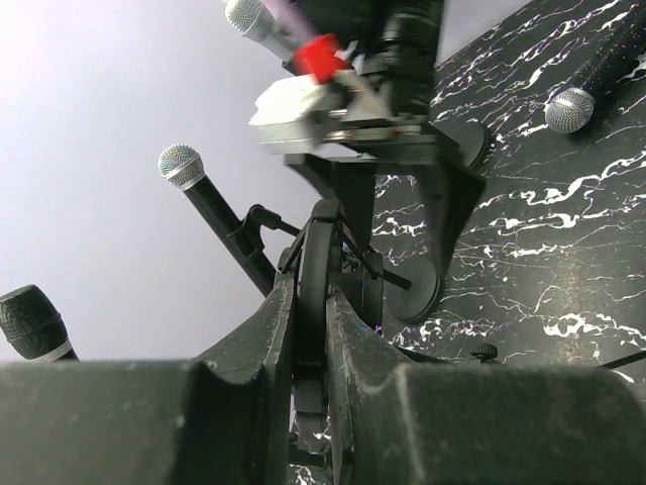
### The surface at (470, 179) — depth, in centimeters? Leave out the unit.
27.9

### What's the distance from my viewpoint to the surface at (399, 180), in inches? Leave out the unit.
31.8

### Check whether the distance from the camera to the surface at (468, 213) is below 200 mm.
No

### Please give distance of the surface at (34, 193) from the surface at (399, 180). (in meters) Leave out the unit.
0.660

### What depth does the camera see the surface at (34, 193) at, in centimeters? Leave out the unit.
65.5

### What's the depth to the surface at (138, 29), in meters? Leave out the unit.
0.781

